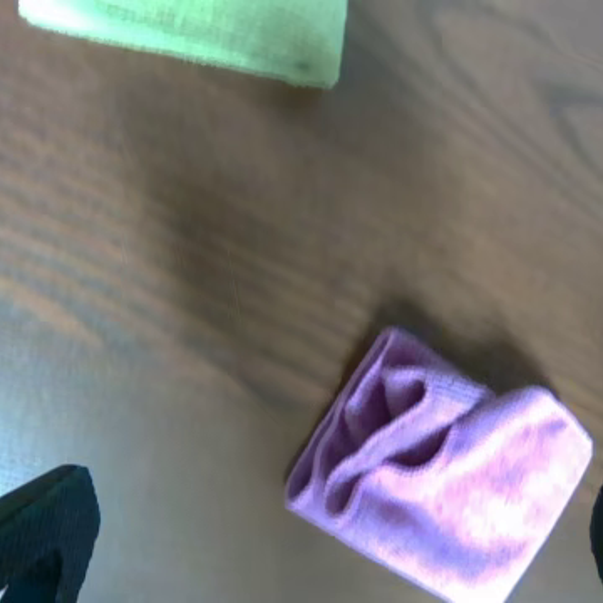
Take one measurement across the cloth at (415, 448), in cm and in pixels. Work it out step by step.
Actual span ≈ 13.7 cm
Endpoints: (335, 400), (549, 529)
Span in pixels = √((549 - 335)² + (529 - 400)²) = 250 px
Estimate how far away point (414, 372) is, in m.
0.247
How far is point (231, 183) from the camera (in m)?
0.275
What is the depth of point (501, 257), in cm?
34.3
